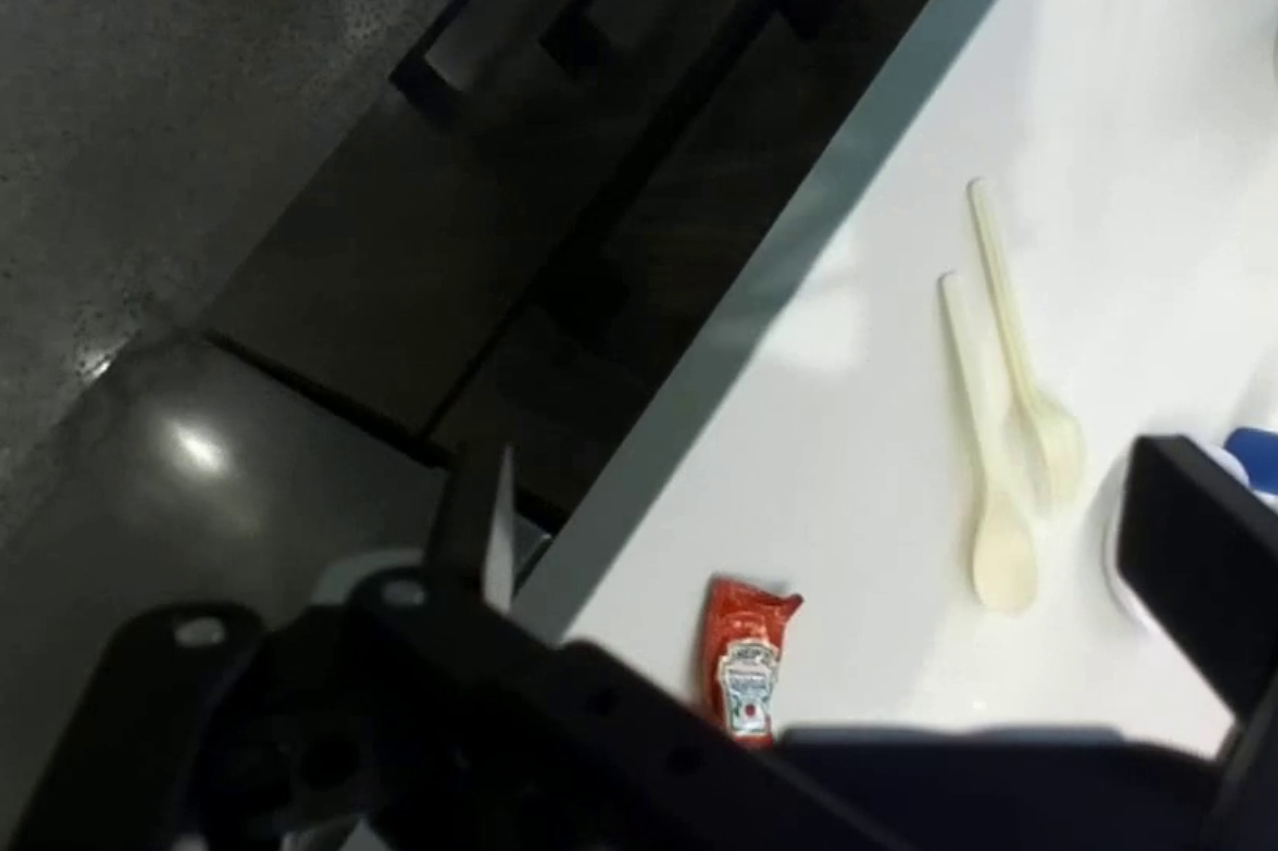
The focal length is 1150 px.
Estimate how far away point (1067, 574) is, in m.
0.501
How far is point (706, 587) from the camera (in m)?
0.406
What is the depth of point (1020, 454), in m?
0.473
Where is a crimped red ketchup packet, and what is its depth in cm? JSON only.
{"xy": [746, 657], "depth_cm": 40.6}
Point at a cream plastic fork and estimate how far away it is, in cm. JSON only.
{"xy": [1019, 346], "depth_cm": 46.4}
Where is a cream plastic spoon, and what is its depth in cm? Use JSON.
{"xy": [1003, 562], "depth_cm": 47.3}
